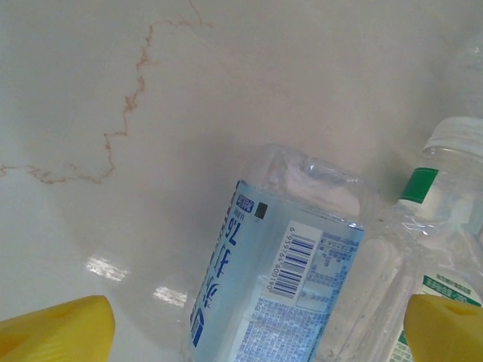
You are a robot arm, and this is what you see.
**Question:** When the white-capped bottle at x=458, y=184 is pulled away from the blue-labelled bottle at x=277, y=299, which side of the white-capped bottle at x=458, y=184 goes first, right or left?
**Answer:** right

**Question:** After mirroring the image horizontally, which of the two has the larger x coordinate, the white-capped bottle at x=458, y=184 or the blue-labelled bottle at x=277, y=299?
**Answer:** the blue-labelled bottle

